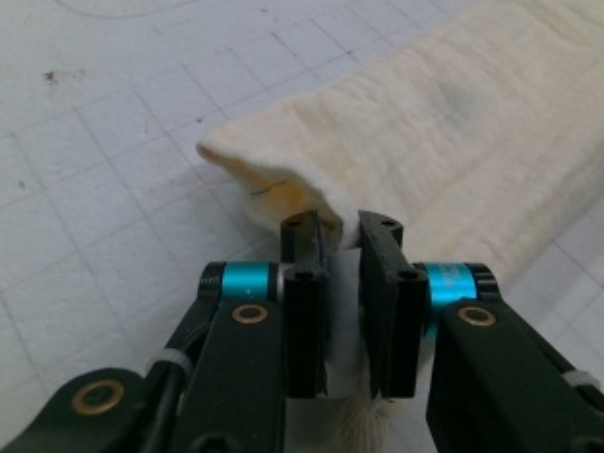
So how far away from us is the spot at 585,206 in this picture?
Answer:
14.4 cm
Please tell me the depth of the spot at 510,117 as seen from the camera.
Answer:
16.1 cm
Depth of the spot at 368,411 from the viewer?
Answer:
8.7 cm
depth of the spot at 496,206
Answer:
13.8 cm
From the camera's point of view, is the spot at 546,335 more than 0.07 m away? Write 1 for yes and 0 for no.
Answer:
1
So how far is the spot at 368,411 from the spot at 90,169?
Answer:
10.3 cm
